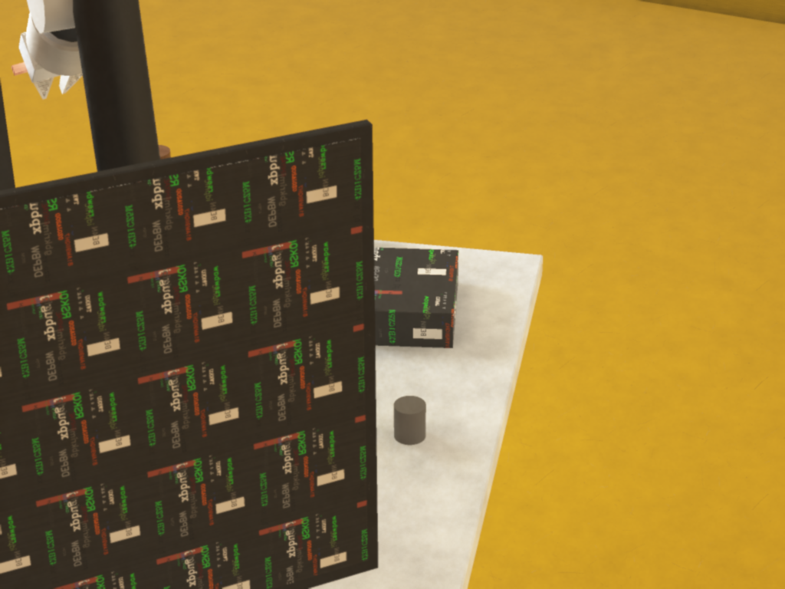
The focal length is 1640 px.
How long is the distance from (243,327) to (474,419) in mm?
612

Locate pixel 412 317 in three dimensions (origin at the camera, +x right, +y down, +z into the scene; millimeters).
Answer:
(21, 25, 1795)

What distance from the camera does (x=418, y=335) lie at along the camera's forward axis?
1807mm

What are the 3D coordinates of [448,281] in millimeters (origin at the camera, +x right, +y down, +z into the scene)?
(63, -14, 1848)

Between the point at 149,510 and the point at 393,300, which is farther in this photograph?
the point at 393,300

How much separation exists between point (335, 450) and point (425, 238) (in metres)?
2.203

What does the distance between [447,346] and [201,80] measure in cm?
242.2

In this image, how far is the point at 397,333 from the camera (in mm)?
1807

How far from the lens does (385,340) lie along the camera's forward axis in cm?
181.4

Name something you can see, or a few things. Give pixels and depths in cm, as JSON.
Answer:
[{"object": "cylinder", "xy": [409, 420], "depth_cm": 164.4}]

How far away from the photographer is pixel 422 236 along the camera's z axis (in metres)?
3.404

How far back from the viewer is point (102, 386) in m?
1.099

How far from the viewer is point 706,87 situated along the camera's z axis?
4.043 meters

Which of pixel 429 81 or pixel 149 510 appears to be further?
pixel 429 81

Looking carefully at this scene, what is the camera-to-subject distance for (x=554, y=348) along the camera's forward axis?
9.955 feet

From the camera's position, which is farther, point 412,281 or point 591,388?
point 591,388

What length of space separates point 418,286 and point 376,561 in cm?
60.0

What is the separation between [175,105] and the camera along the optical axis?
3.972m
